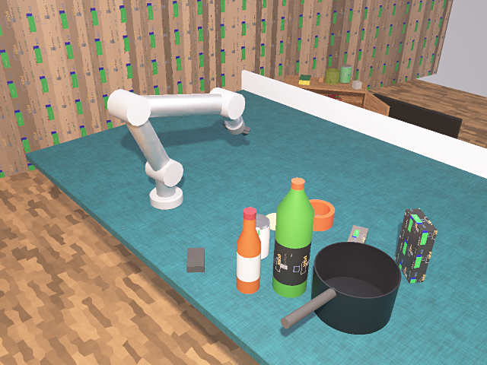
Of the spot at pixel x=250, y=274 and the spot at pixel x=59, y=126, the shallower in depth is the spot at pixel x=250, y=274.
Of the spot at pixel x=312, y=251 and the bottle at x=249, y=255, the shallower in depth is the bottle at x=249, y=255.
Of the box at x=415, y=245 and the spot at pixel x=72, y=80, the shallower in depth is the box at x=415, y=245.
